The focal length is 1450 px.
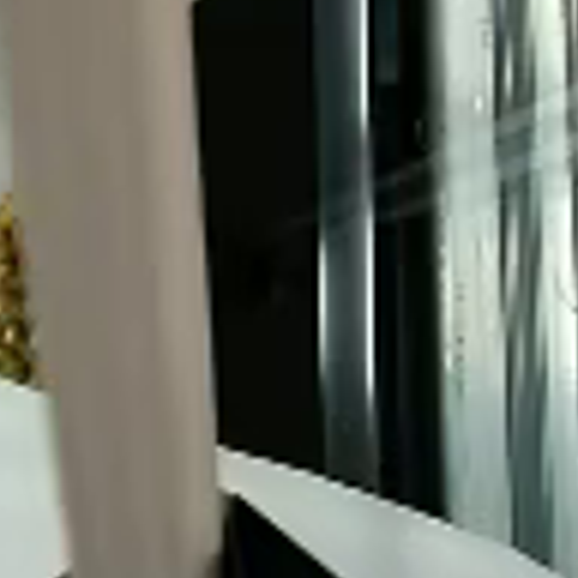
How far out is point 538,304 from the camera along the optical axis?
1.043 feet

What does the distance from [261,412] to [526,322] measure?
62mm

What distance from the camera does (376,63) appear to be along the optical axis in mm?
316

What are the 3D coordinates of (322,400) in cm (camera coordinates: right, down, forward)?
(0.7, 2.3, 30.1)

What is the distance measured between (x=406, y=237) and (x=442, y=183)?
15 mm

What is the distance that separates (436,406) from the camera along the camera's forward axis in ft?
1.01

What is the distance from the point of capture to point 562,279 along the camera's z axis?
0.32 meters

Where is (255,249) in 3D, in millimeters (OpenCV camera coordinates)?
(-7, -8, 303)

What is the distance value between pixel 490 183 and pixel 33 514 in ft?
0.40

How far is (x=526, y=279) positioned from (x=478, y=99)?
1.60 inches

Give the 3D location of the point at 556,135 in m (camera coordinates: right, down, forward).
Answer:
(0.058, -0.034, 0.325)

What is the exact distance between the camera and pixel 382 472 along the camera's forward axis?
303mm

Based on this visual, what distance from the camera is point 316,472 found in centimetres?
29.9

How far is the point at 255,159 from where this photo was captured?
0.31 metres

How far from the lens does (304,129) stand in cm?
31.0

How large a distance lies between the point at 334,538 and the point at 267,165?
79 mm

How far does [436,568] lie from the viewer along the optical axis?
0.29m
